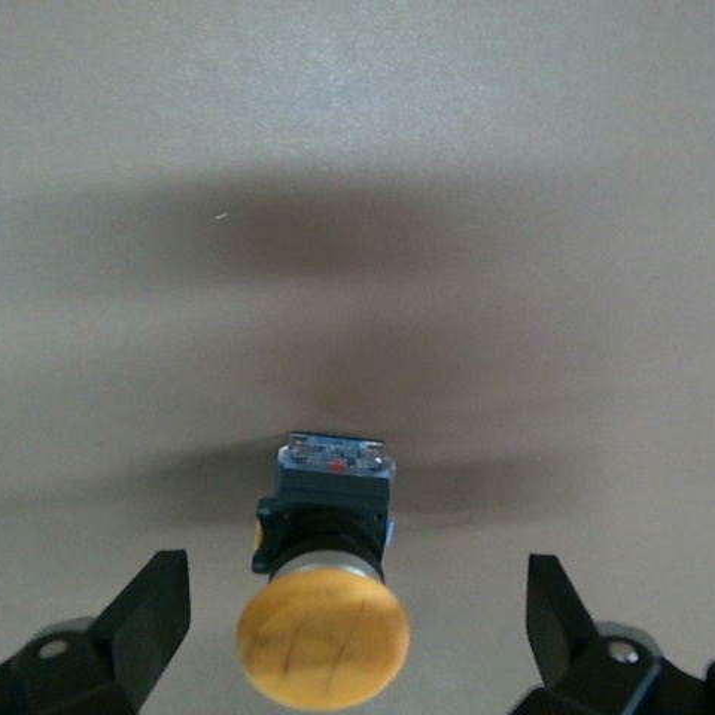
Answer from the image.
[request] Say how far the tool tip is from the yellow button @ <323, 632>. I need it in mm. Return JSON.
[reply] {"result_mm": 41}
